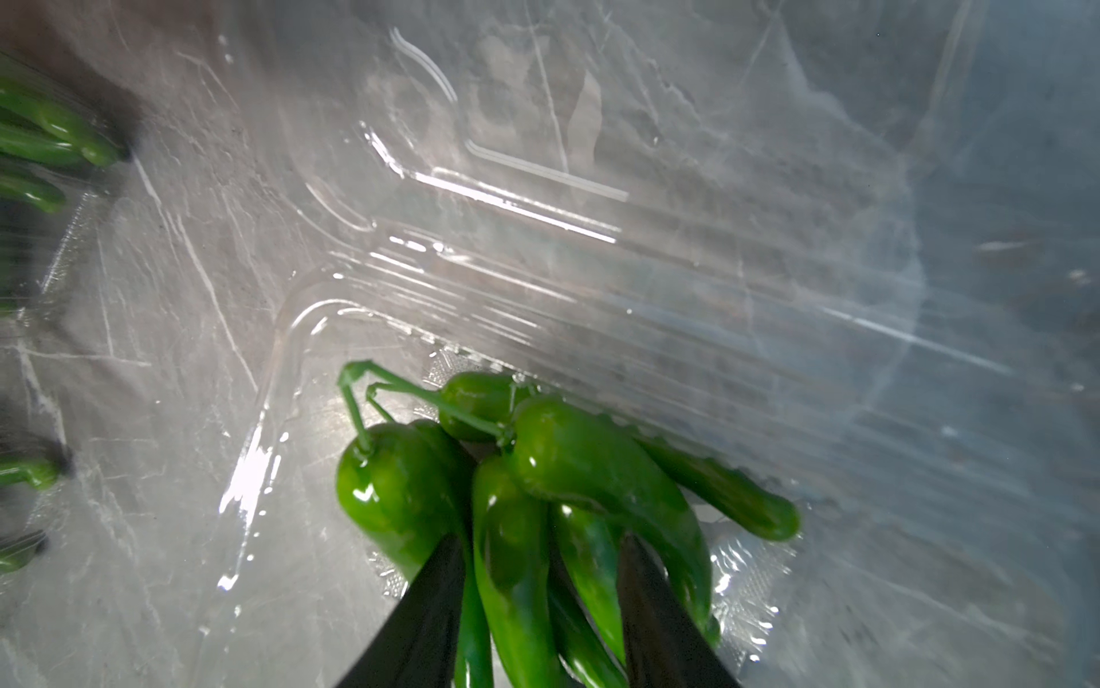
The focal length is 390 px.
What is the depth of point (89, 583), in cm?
17.6
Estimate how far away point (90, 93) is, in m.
0.167
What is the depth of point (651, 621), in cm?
6.8
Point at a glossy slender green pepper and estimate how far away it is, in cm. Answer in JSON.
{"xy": [510, 514], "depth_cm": 10.1}
